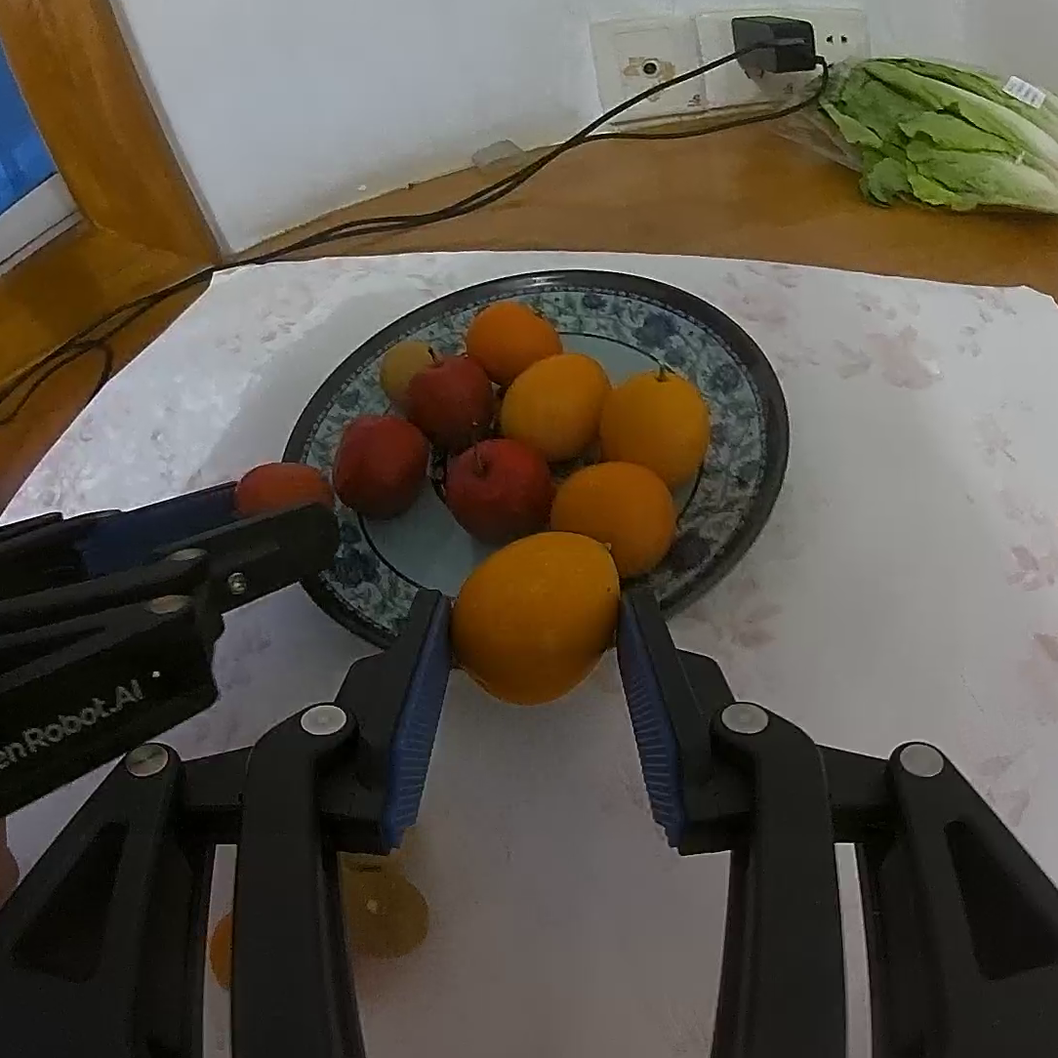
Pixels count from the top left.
To narrow the gap between the orange at pixel (534, 617) and the charger by nudging only the charger, which side of the charger do you touch, right or left, in the camera's view?
Options: left | right
Answer: right
Starting your eye at the orange at pixel (534, 617) in the image and moving it to the charger, does your gaze move left or right?
Options: left | right
Answer: right
Which of the charger or the orange at pixel (534, 617) could the wrist camera touch with a longer straight move?
Options: the charger | the orange
Answer: the charger
In a top-to-bottom list of what's in the photo, would the red apple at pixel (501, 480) be placed ahead of the charger?
Options: no | yes
Answer: no
If a ripple spread out evenly in all directions from the camera, which object would it pass first, the orange at pixel (534, 617) or the charger?
Options: the charger | the orange
Answer: the orange
